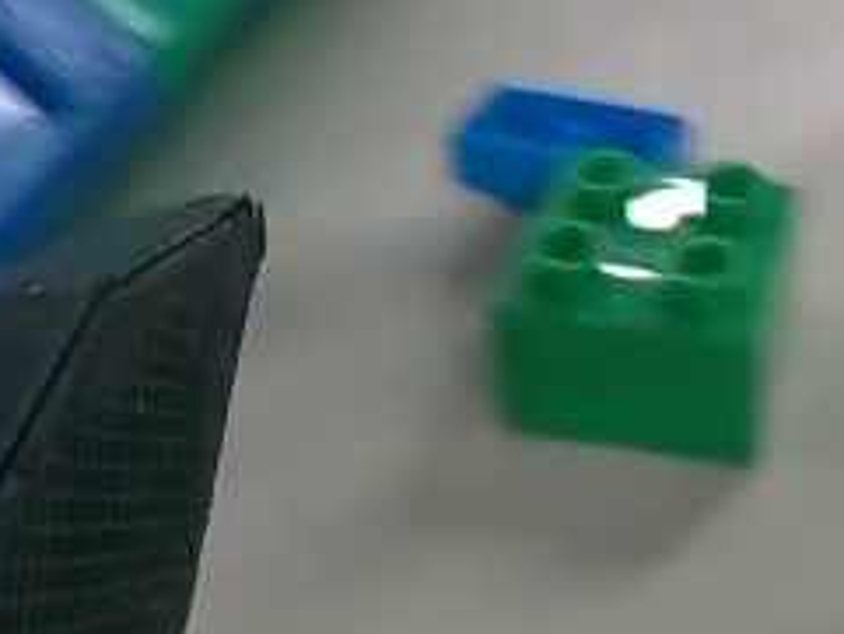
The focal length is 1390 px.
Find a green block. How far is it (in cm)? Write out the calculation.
Location: (646, 292)
Edge pixels: (507, 280), (781, 321)
Span in pixels = sqrt((781 - 507)^2 + (321 - 280)^2) = 277 px
Physical span: about 3.4 cm
Depth = focal length * physical span / span in pixels = 1390 * 3.4 / 277 = 17.1 cm
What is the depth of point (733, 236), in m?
0.173
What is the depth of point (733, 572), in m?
0.155
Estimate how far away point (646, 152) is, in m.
0.201
